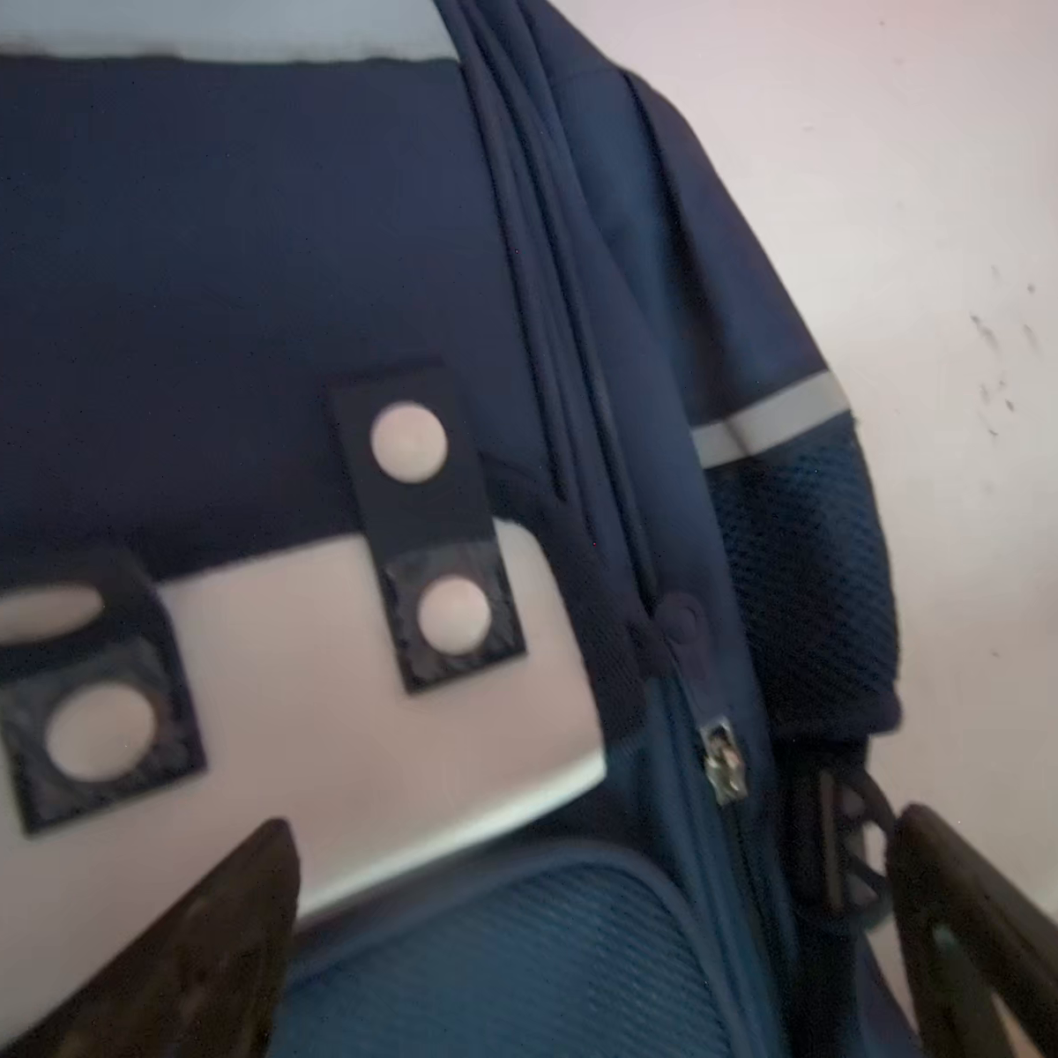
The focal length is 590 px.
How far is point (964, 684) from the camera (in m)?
0.224
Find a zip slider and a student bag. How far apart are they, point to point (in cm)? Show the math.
Zip slider: at (725, 765), depth ≈ 14.5 cm
Student bag: at (134, 274), depth ≈ 11.4 cm
Offset across the image ≈ 15.8 cm
Depth offset = 14.5 - 11.4 = 3.1 cm
Total distance = sqrt(offset across the image^2 + depth offset^2) = sqrt(15.8^2 + 3.1^2) = 16.1 cm
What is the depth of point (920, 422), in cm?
23.2
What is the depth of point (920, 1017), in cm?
8.5
